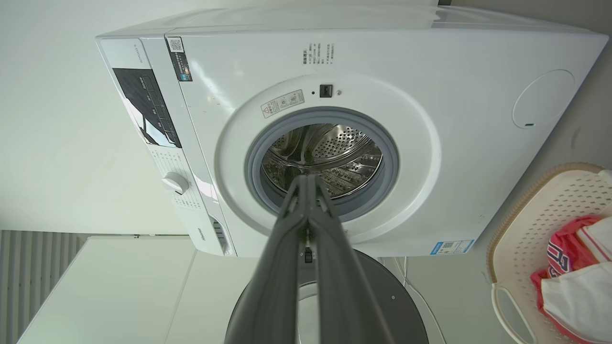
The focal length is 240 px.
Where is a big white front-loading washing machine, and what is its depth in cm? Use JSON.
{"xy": [400, 99], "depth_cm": 41.2}
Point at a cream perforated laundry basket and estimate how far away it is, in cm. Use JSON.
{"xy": [564, 203], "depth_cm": 37.7}
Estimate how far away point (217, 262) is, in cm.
133.6
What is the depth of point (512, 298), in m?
0.42
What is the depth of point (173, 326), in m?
1.06
